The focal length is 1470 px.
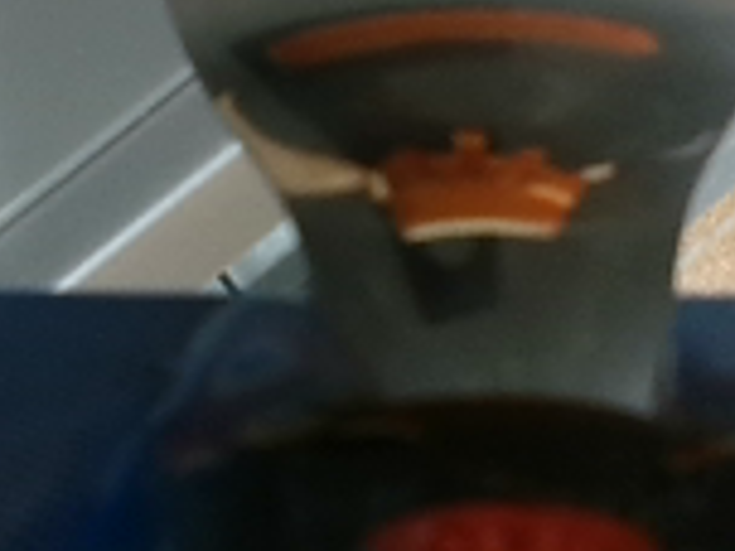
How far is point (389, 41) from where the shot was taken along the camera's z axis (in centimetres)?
9.1

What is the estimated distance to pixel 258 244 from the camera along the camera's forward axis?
0.170 m

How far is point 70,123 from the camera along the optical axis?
15.0 cm

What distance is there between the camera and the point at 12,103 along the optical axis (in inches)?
5.87

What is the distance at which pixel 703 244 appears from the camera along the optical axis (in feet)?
1.322

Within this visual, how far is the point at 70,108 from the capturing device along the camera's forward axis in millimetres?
150

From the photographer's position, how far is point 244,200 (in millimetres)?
161
